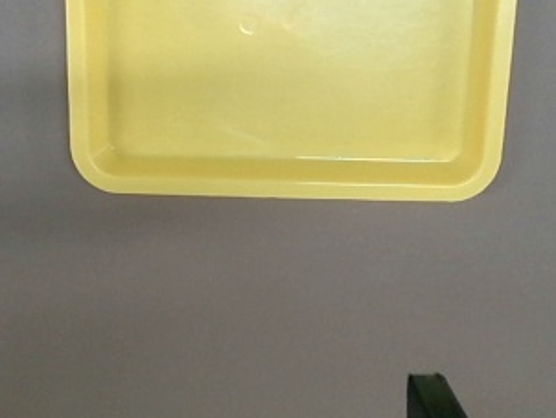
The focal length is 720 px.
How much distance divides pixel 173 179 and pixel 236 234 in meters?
0.075

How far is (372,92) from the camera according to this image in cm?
55.7

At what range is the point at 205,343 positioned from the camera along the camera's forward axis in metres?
0.622

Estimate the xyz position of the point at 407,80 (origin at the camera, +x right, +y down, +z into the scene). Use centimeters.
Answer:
(10.1, -10.1, 55.5)

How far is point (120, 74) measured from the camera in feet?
1.807

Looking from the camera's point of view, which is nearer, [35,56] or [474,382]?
[35,56]

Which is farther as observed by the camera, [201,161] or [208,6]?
[201,161]

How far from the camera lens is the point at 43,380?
24.90 inches

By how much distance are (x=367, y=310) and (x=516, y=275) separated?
0.126 meters

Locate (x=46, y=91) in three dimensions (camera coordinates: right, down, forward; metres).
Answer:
(-0.184, -0.094, 0.553)

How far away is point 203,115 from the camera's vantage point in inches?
22.13

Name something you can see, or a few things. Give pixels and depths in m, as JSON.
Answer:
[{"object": "yellow tray", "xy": [295, 17], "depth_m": 0.538}]

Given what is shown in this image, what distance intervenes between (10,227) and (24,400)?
0.527 ft

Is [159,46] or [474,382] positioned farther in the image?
[474,382]

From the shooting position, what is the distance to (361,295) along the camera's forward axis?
1.998ft

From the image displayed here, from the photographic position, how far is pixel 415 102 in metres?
0.561

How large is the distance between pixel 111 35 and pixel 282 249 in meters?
0.221

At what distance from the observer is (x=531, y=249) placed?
0.598 metres
